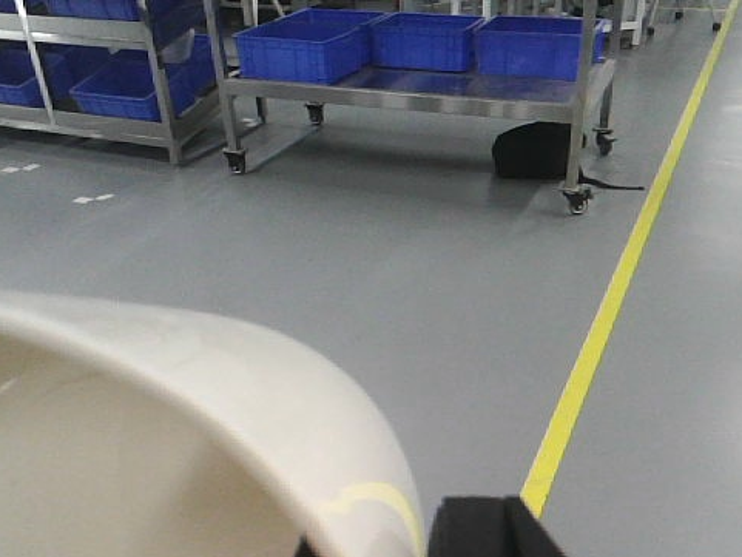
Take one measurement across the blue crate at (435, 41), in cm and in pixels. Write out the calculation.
True span ≈ 40.5 cm
Edge pixels: (371, 38), (473, 44)
Span in the image = √((473 - 371)² + (44 - 38)²) = 102 px
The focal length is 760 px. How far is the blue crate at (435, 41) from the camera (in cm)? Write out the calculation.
Distance from the camera = focal length · true span / span in the image = 760 · 40.5 / 102 = 301.8 cm
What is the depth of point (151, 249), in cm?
251.8
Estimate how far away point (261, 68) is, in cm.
289.5
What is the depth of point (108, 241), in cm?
257.6
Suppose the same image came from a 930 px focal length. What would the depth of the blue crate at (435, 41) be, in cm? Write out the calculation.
Distance from the camera = focal length · true span / span in the image = 930 · 40.5 / 102 = 369.3 cm
